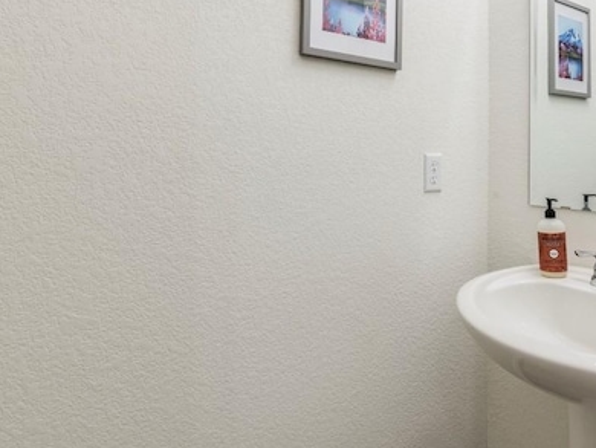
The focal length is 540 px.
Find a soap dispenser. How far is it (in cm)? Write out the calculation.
Position in the image: (552, 245)
Endpoints: (549, 199), (553, 277)
Size in the image = √((553 − 549)² + (277 − 199)²) = 78 px
Real size ≈ 19.2 cm
Depth = focal length × real size / size in the image = 540 × 19.2 / 78 = 132.9 cm
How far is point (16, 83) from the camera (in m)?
0.936
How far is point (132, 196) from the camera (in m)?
1.029
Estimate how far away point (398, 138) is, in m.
1.380
